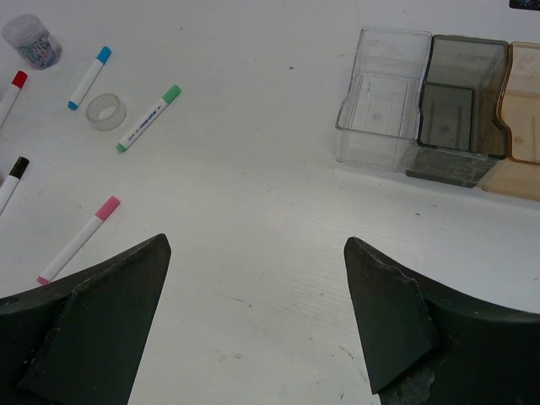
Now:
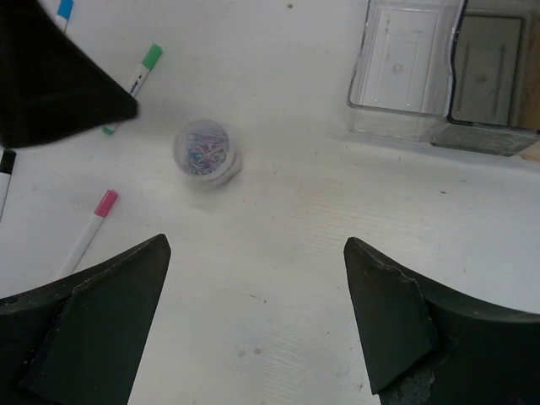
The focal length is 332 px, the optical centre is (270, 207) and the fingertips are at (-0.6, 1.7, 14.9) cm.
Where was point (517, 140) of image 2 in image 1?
[475, 166]
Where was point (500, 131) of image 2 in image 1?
[460, 154]
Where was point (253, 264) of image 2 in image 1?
[242, 270]
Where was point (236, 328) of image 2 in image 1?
[219, 332]
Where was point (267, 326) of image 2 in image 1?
[250, 331]
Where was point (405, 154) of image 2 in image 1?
[384, 182]
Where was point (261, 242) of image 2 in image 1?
[251, 250]
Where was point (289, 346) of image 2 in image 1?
[271, 352]
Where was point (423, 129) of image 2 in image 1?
[399, 155]
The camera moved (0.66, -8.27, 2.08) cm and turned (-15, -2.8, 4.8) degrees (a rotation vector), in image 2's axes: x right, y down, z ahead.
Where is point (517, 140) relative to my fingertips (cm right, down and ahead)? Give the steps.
Match in image 1: (475, 166)
Lens distortion: small
With the camera's turn undone = (475, 166) rotated by (15, 2.8, -4.8) degrees = (507, 49)
Disparity in y = 49 - 140 = -91 px
Pixels from centre = 49 - 207 = -158 px
Depth = (focal length · move down - pixels from centre · move ahead) / disparity = (332 · (-8.27) - (-158) · 2.08) / (-91) = (-2745.64 - (-328.64)) / (-91) = -2417 / (-91) = 26.6 cm
Right of the camera ≈ 20.2 cm
Down from the camera ≈ -5.5 cm
Offset = (right, down, depth) - fingertips = (20.2, -5.5, 26.6) - (-0.6, 1.7, 14.9) = (20.8, -7.2, 11.7) cm
Between the fingers? no
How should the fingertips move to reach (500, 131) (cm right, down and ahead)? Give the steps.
Match in image 1: (460, 154)
Lens distortion: small
With the camera's turn undone = (460, 154) rotated by (15, 2.8, -4.8) degrees = (491, 36)
Disparity in y = 36 - 131 = -95 px
Pixels from centre = 36 - 207 = -171 px
Depth = (focal length · move down - pixels from centre · move ahead) / disparity = (332 · (-8.27) - (-171) · 2.08) / (-95) = (-2745.64 - (-355.68)) / (-95) = -2389.96 / (-95) = 25.2 cm
Right of the camera ≈ 17.8 cm
Down from the camera ≈ -5.9 cm
Offset = (right, down, depth) - fingertips = (17.8, -5.9, 25.2) - (-0.6, 1.7, 14.9) = (18.4, -7.6, 10.3) cm
Between the fingers? no
